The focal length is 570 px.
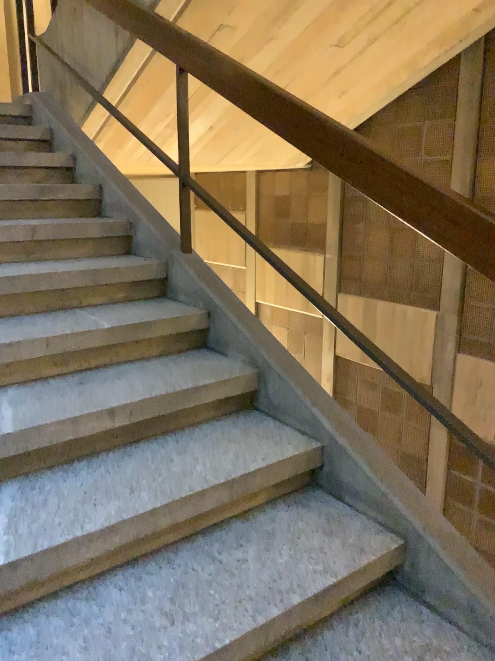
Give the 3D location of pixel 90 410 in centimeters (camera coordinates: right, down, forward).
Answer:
(-45, 23, 164)

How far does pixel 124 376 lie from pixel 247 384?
1.37 ft

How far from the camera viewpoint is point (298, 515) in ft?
5.46

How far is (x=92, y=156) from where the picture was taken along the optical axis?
2.93 m

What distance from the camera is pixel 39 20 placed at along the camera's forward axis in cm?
341

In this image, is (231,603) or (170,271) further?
(170,271)

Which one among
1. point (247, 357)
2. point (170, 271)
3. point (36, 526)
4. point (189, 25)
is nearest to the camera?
point (36, 526)

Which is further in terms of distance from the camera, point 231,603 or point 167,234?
point 167,234

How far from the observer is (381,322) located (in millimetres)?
4751

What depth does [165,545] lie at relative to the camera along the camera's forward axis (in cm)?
149

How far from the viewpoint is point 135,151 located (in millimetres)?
3562

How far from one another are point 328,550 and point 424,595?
29 centimetres

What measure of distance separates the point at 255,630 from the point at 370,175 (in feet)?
3.74

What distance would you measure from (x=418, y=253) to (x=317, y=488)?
9.72 ft

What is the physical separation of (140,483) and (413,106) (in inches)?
146

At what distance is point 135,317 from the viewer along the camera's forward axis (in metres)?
2.09

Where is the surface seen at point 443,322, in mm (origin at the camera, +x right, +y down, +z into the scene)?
(1437, -57, 4186)

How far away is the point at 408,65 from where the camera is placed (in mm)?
3697

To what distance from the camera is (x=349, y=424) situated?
180 centimetres

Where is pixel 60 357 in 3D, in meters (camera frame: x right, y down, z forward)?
(-0.61, 0.09, 1.87)

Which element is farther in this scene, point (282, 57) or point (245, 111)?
point (282, 57)

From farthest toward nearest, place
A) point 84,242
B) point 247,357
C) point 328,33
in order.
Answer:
point 328,33 > point 84,242 > point 247,357

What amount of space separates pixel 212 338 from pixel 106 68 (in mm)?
1830
